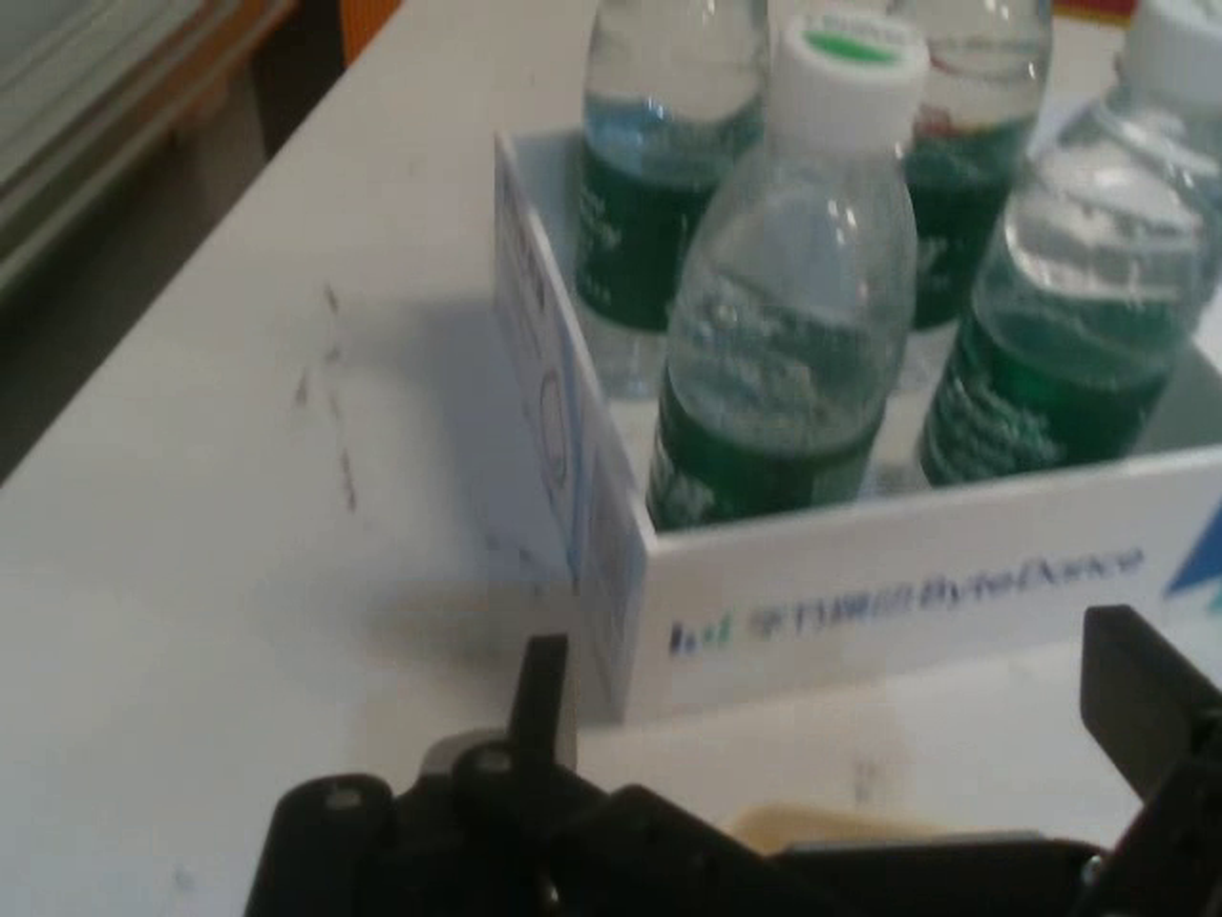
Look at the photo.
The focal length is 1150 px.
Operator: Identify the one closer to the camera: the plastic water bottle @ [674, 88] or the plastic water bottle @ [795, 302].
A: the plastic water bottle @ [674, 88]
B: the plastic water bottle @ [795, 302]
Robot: B
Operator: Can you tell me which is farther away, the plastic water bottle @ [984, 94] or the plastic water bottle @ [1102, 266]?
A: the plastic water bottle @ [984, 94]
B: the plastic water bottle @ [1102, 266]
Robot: A
